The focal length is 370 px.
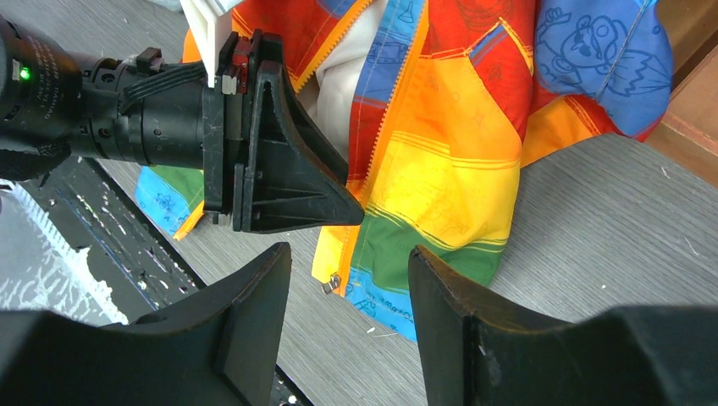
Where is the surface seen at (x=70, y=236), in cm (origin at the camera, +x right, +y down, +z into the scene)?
(-35.6, 3.6, 45.4)

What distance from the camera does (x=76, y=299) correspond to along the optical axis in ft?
1.492

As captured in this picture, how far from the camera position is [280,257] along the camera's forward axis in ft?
0.421

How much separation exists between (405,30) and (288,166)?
0.126 meters

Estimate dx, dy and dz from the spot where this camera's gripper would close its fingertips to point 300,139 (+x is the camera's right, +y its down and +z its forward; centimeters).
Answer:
(-2.7, -5.6, 5.6)

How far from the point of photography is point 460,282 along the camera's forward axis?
10.0cm

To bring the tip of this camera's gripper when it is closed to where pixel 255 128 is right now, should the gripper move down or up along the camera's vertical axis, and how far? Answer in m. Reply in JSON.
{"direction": "up", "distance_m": 0.058}

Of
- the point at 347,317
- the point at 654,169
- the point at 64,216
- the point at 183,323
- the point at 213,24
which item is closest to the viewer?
the point at 183,323

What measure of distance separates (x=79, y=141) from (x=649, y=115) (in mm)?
293

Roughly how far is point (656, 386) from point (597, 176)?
0.823 ft

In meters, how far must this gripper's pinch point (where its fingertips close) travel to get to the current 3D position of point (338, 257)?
0.144

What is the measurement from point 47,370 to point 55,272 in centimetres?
56.5

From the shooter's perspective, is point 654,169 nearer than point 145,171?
Yes

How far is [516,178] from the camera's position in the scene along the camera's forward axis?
0.206 m

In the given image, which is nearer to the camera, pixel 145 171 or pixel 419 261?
pixel 419 261

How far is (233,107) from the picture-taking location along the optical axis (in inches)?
7.34

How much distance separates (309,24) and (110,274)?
369 millimetres

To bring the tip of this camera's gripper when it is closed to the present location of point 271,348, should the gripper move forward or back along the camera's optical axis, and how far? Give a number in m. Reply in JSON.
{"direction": "back", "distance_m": 0.034}

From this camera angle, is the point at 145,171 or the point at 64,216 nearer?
the point at 145,171

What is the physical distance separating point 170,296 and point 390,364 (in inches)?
9.90

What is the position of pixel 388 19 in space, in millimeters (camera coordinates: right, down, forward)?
(23, -129, 250)

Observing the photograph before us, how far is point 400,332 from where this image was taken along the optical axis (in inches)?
10.80

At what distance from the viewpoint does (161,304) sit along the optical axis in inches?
15.84

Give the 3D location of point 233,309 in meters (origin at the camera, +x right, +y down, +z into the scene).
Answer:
(-0.027, 0.023, 0.082)

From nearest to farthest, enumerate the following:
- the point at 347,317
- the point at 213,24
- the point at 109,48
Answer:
1. the point at 213,24
2. the point at 347,317
3. the point at 109,48

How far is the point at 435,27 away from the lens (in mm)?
196

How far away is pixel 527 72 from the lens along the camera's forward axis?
18.2 cm
